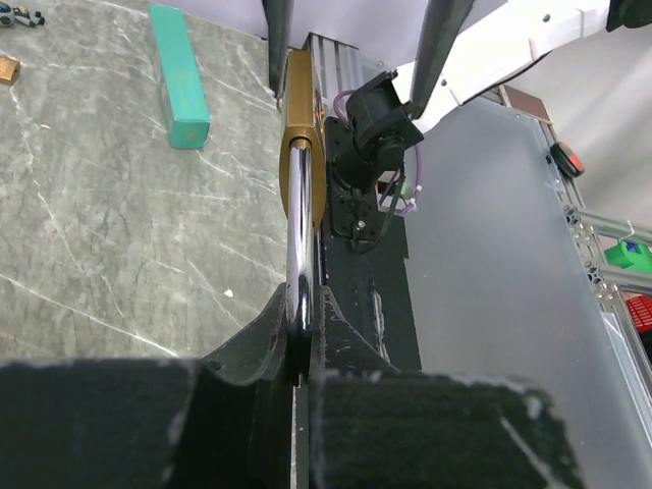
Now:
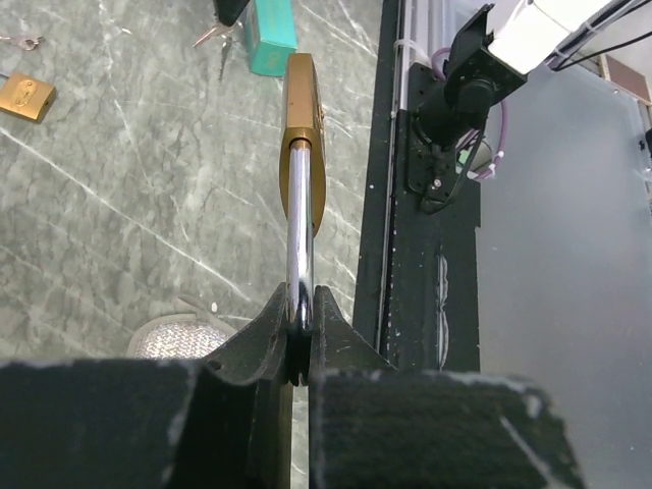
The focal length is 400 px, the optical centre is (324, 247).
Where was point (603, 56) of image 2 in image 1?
[502, 87]
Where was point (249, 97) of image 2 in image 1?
[171, 171]
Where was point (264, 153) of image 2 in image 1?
[191, 221]
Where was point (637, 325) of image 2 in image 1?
[569, 325]
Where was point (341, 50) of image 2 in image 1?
[257, 115]
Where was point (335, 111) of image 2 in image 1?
[257, 171]
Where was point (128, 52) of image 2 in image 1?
[48, 146]
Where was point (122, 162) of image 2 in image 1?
[50, 251]
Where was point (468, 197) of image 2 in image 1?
[393, 232]
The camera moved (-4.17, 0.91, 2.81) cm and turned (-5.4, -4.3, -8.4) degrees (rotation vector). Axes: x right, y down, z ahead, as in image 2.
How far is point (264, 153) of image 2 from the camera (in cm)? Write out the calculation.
In image 1: (191, 221)
Lens distortion: small
With the camera's turn undone = (191, 221) rotated by (5.4, 4.3, 8.4) degrees = (230, 167)
Shift in x = 230 - 264 = -34 px
Pixels from centre = 230 - 324 = -94 px
Depth = (focal length * move right - pixels from centre * move ahead) / shift = (400 * (-4.17) - (-94) * 2.81) / (-34) = (-1668 - (-264.14)) / (-34) = -1403.86 / (-34) = 41.3 cm
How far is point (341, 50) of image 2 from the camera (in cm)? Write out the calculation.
In image 1: (257, 115)
Lens distortion: small
With the camera's turn undone = (257, 115) rotated by (5.4, 4.3, 8.4) degrees = (309, 67)
Shift in x = 309 - 341 = -32 px
Pixels from centre = 309 - 324 = -15 px
Depth = (focal length * move right - pixels from centre * move ahead) / shift = (400 * (-4.17) - (-15) * 2.81) / (-32) = (-1668 - (-42.15)) / (-32) = -1625.85 / (-32) = 50.8 cm
